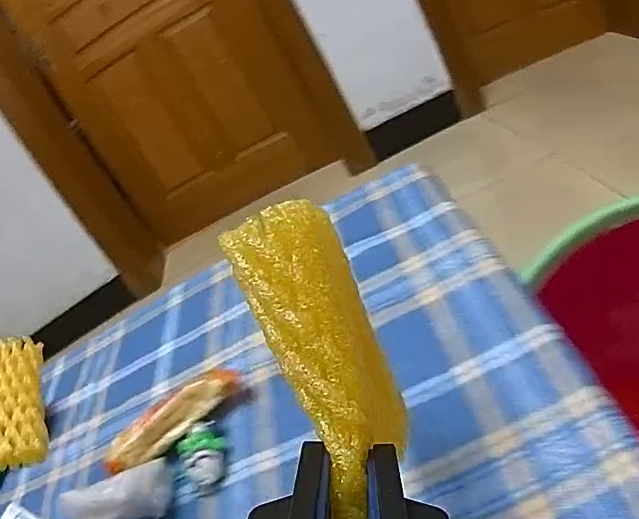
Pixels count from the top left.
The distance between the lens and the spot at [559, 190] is 1281 mm.
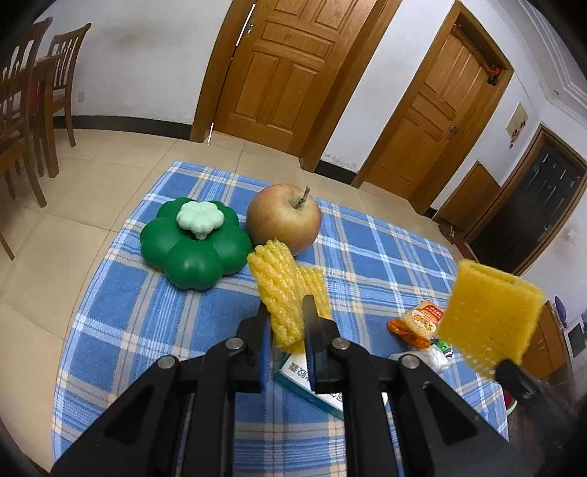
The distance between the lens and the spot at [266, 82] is 1382 mm.
